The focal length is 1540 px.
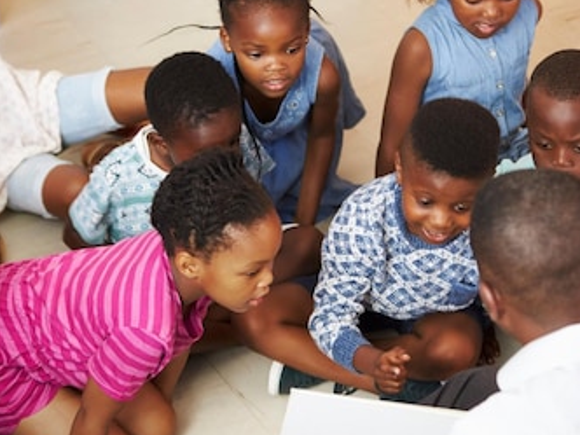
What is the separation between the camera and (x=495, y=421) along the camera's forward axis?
1.51 meters

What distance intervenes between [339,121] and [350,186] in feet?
0.50

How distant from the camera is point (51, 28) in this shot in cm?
366

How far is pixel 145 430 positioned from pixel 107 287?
0.95 ft

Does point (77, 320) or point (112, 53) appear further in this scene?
point (112, 53)

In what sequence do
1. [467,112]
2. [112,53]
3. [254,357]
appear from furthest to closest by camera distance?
[112,53] → [254,357] → [467,112]

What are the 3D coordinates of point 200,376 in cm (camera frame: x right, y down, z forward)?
(-15, 27, 262)

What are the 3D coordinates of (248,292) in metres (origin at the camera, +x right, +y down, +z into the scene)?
(-0.06, 0.10, 2.12)

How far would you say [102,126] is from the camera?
3103 mm

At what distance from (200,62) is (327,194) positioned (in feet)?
1.76

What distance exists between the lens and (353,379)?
2517 millimetres

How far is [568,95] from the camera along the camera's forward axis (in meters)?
2.33

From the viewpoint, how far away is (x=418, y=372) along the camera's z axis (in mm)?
2498

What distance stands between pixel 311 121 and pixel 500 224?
4.03 ft

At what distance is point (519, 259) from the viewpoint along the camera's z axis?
5.09 feet

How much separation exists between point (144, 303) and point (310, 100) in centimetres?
67

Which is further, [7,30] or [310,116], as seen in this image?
[7,30]

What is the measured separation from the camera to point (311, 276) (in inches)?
106

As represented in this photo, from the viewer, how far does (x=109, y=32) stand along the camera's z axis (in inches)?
143

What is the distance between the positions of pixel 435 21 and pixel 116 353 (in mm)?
944

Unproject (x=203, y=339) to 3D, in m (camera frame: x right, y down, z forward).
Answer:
(-0.15, 0.21, 2.61)

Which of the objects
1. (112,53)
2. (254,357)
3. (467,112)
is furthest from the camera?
(112,53)

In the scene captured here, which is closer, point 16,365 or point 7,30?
point 16,365
